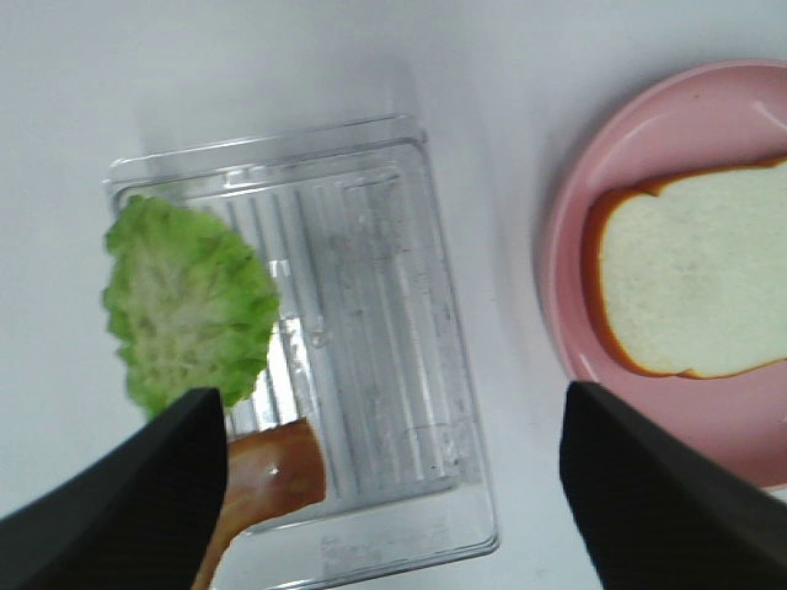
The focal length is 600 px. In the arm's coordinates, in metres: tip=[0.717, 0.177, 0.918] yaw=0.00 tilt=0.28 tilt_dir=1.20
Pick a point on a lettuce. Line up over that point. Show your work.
Lettuce: pixel (189, 295)
Spot straight below the gripper: (344, 293)
Gap right in the image ≈ -0.072 m
Gap up in the image ≈ 0.001 m
Image right, in the arm's axes = (cos(yaw), sin(yaw)) = (cos(0.00), sin(0.00)) = (1.000, 0.000)
Image up, in the arm's axes = (-sin(yaw), cos(yaw)) = (0.000, 1.000)
Move = gap right × image right + gap up × image up = -0.072 × (1.000, 0.000) + 0.001 × (0.000, 1.000) = (-0.072, 0.001) m
Target = tip + move = (0.717, 0.177) + (-0.072, 0.001) = (0.645, 0.178) m
Length of the move = √((-0.072)² + 0.001²) = 0.072 m
Lined up to begin with (within 0.02 m)? 0.072 ≥ 0.02, so no
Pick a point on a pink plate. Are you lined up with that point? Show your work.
Pink plate: pixel (717, 113)
Spot straight below the gripper: (344, 293)
Gap right in the image ≈ 0.186 m
Gap up in the image ≈ 0.094 m
Image right, in the arm's axes = (cos(yaw), sin(yaw)) = (cos(0.00), sin(0.00)) = (1.000, 0.000)
Image up, in the arm's axes = (-sin(yaw), cos(yaw)) = (0.000, 1.000)
Move = gap right × image right + gap up × image up = 0.186 × (1.000, 0.000) + 0.094 × (0.000, 1.000) = (0.186, 0.094) m
Target = tip + move = (0.717, 0.177) + (0.186, 0.094) = (0.903, 0.271) m
Length of the move = √(0.186² + 0.094²) = 0.208 m
Lined up (within 0.02 m)? 0.208 ≥ 0.02, so no
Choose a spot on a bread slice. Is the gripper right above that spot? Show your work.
Bread slice: pixel (684, 252)
Spot straight below the gripper: (344, 293)
Gap right in the image ≈ 0.162 m
Gap up in the image ≈ 0.024 m
Image right, in the arm's axes = (cos(yaw), sin(yaw)) = (cos(0.00), sin(0.00)) = (1.000, 0.000)
Image up, in the arm's axes = (-sin(yaw), cos(yaw)) = (0.000, 1.000)
Move = gap right × image right + gap up × image up = 0.162 × (1.000, 0.000) + 0.024 × (0.000, 1.000) = (0.162, 0.024) m
Target = tip + move = (0.717, 0.177) + (0.162, 0.024) = (0.879, 0.201) m
Length of the move = √(0.162² + 0.024²) = 0.164 m
Lined up (within 0.02 m)? 0.164 ≥ 0.02, so no
